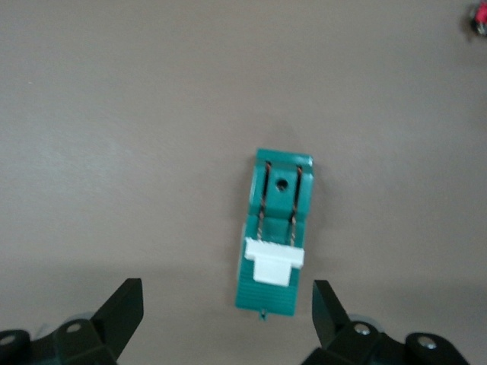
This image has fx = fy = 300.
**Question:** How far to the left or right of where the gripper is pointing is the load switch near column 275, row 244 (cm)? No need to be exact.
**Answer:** Right: 3cm

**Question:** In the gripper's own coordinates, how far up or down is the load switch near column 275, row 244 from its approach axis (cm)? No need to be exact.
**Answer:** Up: 2cm

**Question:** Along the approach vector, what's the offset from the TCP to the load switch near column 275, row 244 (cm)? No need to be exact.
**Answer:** 3cm

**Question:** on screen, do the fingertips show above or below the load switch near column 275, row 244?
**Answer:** Below

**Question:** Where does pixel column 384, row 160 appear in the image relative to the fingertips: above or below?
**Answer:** Above

